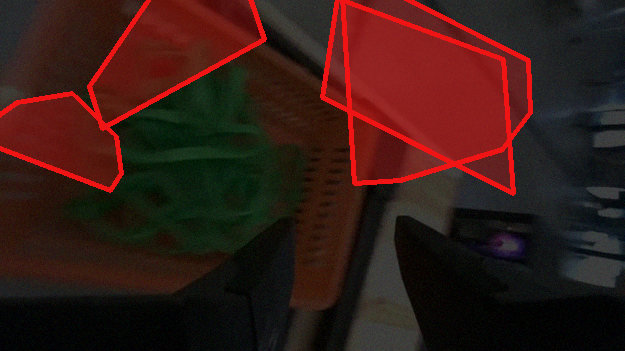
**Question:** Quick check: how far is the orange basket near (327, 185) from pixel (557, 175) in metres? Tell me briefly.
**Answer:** It comes to 3.43 m.

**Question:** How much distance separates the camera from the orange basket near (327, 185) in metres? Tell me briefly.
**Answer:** About 0.19 m from the camera.

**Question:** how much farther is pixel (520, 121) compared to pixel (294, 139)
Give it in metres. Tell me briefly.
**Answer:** 2.19 m farther.

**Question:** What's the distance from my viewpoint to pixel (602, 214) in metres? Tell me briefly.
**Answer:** About 3.05 m.

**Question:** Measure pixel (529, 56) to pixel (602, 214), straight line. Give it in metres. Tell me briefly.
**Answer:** My estimate is 1.79 m.

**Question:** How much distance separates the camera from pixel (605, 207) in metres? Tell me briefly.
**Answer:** 3.09 m.

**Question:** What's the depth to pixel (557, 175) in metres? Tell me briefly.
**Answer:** Close to 2.85 m.

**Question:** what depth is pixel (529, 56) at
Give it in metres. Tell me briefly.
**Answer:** I'd estimate 2.50 m.

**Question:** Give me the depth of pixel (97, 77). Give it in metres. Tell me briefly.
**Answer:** Roughly 0.14 m.

